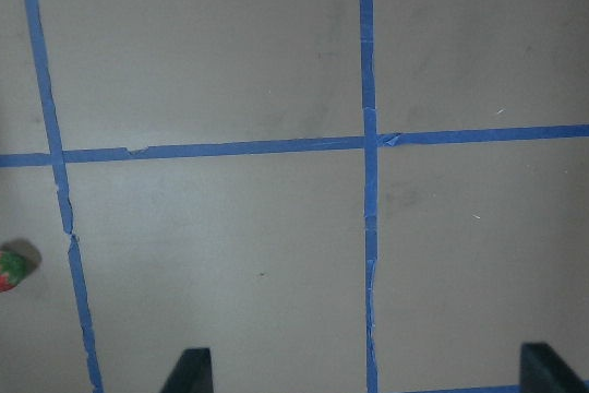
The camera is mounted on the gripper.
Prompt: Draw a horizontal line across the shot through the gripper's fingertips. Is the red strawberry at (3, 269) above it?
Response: Yes.

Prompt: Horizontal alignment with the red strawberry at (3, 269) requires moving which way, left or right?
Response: Left, as far as I can tell.

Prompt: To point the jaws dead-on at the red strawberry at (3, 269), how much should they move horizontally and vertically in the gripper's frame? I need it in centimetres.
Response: You'd move 25.8 centimetres to the left and 3.7 centimetres down.

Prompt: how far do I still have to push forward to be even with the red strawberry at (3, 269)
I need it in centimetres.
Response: The red strawberry at (3, 269): 21.7 centimetres.

